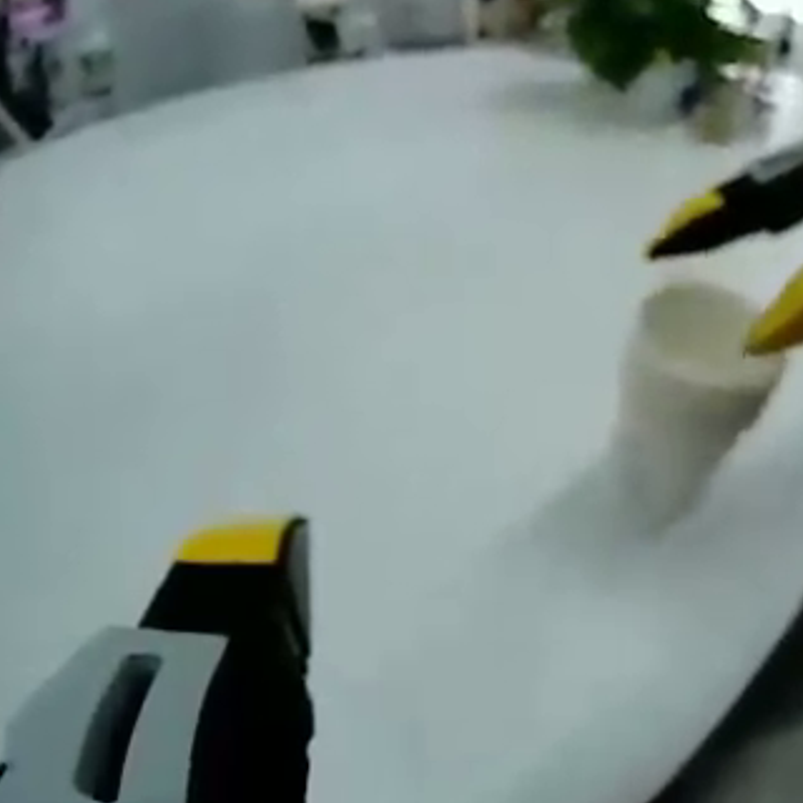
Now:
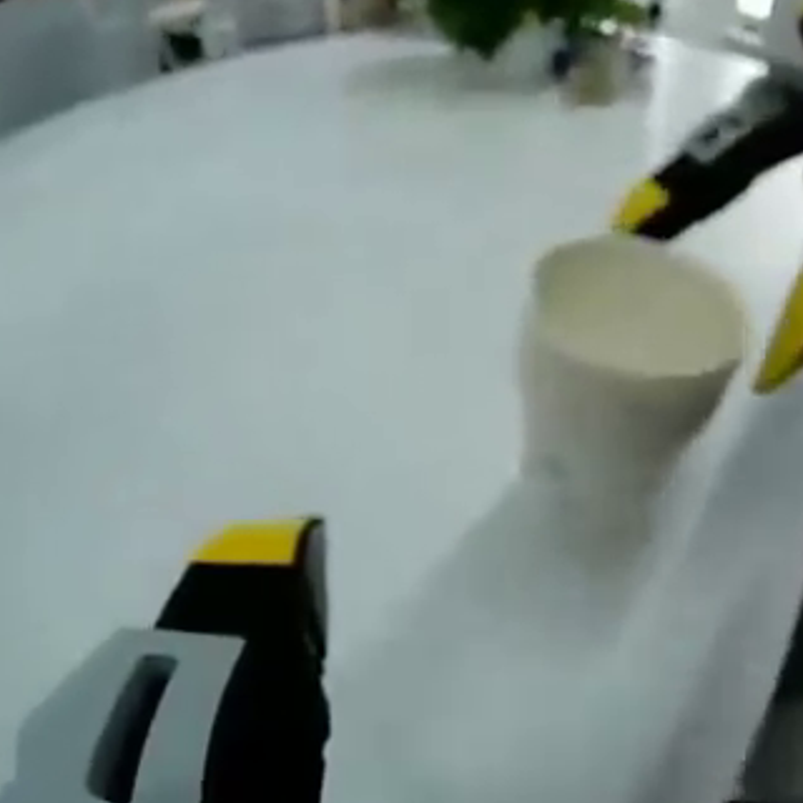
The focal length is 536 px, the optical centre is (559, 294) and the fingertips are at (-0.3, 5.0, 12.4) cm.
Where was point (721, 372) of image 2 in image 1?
[764, 386]
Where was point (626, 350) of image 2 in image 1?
[694, 362]
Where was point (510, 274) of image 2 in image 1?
[619, 295]
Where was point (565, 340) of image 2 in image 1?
[656, 353]
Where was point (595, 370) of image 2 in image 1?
[668, 378]
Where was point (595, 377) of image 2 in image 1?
[666, 385]
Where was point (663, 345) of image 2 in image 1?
[727, 367]
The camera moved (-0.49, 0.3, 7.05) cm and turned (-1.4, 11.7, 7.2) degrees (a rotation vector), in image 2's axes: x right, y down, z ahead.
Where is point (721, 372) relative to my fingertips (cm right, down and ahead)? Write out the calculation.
Match in image 1: (764, 386)
Lens distortion: too large to triangulate
Depth: about 14.9 cm
Right of the camera: about 4.7 cm
Down from the camera: about 2.3 cm
From the fingertips = (right, down, depth) - fingertips = (4.7, 2.3, 14.9) - (-0.3, 5.0, 12.4) = (5.0, -2.7, 2.5) cm
If I closed now, would that point be between the fingertips? no
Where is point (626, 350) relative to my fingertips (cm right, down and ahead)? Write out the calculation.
Match in image 1: (694, 362)
Lens distortion: too large to triangulate
Depth: about 17.1 cm
Right of the camera = (x - centre x) * depth / focal length = (626 - 559) * 17.1 / 536 = 2.1 cm
Down from the camera = (y - centre y) * depth / focal length = (350 - 294) * 17.1 / 536 = 1.8 cm
From the fingertips = (right, down, depth) - fingertips = (2.1, 1.8, 17.1) - (-0.3, 5.0, 12.4) = (2.4, -3.2, 4.7) cm
If I closed now, would that point be between the fingertips? no
